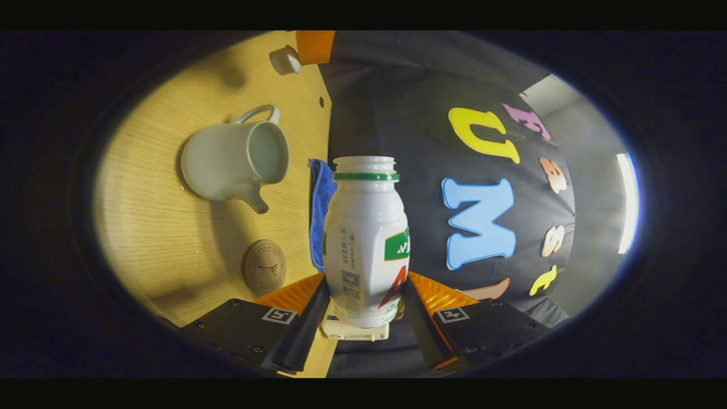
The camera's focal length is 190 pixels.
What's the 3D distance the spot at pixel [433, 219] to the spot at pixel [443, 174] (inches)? roughly 6.6 inches
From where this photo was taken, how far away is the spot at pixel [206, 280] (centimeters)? roughly 9.0 centimeters
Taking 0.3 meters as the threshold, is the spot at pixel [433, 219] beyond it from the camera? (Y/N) Y
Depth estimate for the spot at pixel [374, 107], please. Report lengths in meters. roughly 0.576 meters
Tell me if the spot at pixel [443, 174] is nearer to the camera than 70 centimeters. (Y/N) Y
